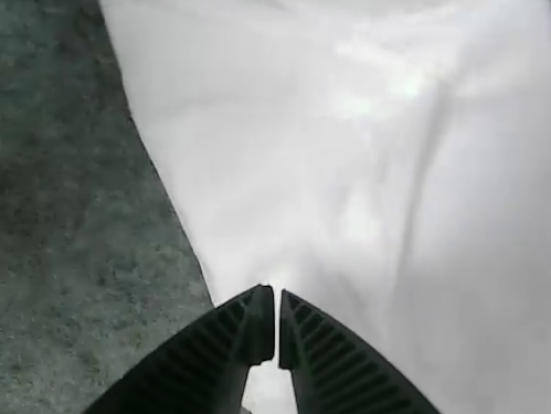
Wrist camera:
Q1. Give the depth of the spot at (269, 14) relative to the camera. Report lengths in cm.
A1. 14.2 cm, roughly.

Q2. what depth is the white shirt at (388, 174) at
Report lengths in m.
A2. Looks like 0.157 m.

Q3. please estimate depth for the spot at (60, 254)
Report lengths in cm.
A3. 17.4 cm or so.

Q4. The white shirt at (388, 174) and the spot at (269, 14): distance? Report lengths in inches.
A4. Around 2.3 in.

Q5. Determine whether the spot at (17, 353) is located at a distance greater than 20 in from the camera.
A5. no

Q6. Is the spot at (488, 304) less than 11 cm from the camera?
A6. no

